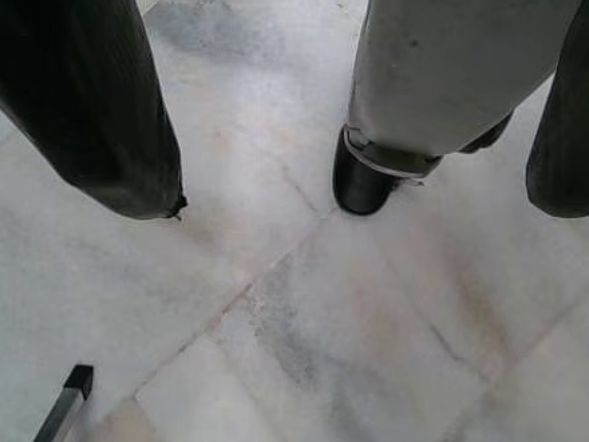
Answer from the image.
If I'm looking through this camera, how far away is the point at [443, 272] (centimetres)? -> Looks like 61.2 centimetres.
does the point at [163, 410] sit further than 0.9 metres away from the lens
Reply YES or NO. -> NO
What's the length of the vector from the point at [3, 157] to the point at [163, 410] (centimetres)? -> Best guess: 35.0 centimetres.
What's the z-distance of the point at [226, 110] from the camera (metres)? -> Roughly 0.642 metres.
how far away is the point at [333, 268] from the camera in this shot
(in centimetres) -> It's 61.9 centimetres away.
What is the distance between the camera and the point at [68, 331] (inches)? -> About 24.8 inches from the camera.
